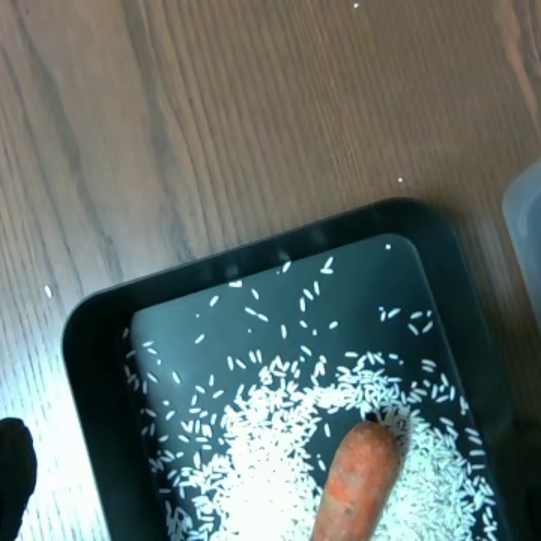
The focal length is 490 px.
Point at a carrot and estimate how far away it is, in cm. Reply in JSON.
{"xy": [353, 483], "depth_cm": 22.1}
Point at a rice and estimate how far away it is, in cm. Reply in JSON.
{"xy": [256, 438], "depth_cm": 25.3}
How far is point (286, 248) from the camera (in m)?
0.244
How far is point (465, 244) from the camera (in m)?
0.246
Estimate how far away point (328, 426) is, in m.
0.248
